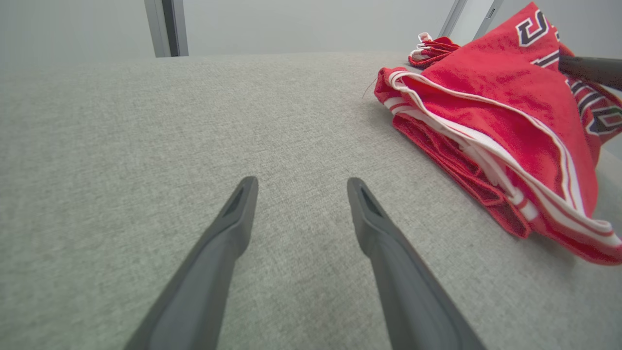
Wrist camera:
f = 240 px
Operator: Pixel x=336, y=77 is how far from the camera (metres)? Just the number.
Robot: 0.275
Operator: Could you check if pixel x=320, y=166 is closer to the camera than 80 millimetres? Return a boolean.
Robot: False
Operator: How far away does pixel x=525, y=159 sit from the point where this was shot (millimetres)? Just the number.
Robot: 157
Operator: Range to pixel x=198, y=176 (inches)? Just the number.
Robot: 5.2
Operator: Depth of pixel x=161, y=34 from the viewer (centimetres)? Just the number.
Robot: 49.2
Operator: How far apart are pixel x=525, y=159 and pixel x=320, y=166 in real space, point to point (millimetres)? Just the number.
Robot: 140
